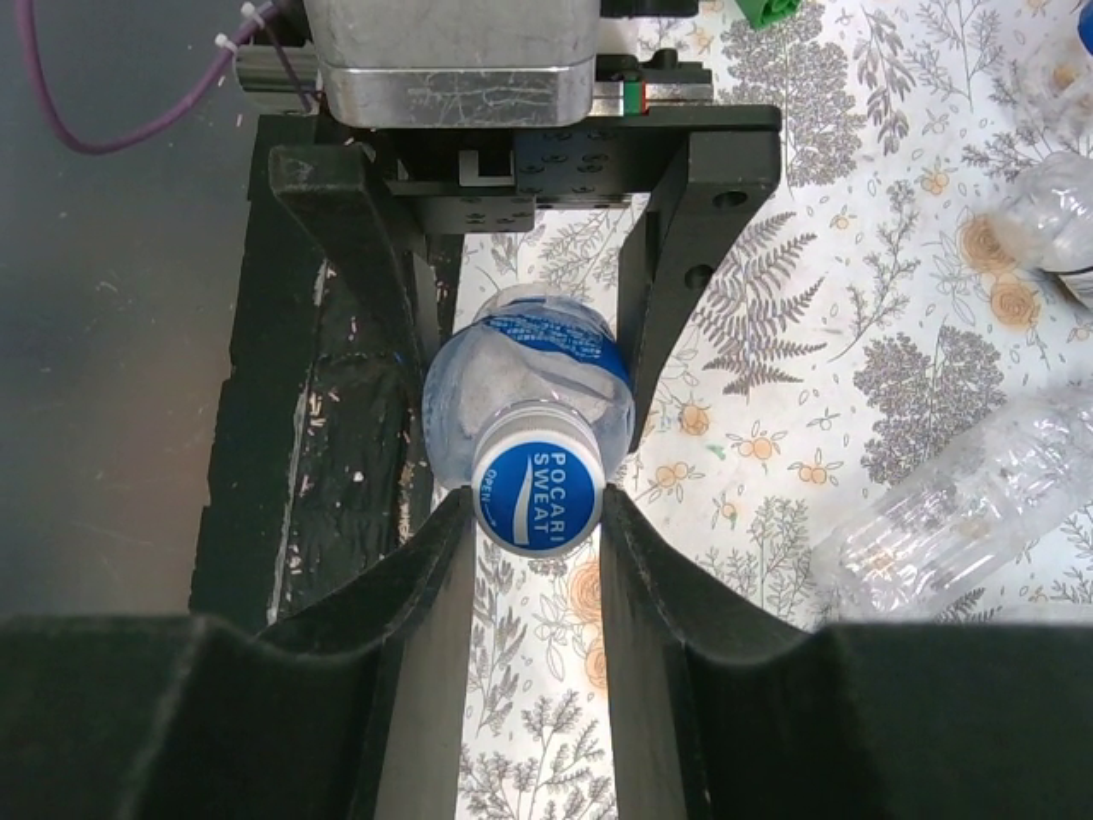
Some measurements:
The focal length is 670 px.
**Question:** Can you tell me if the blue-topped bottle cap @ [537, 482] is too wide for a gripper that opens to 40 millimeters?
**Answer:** No.

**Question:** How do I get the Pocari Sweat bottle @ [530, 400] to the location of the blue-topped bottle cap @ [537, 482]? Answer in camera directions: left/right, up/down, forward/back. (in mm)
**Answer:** Right by 2 millimeters, down by 18 millimeters and back by 19 millimeters.

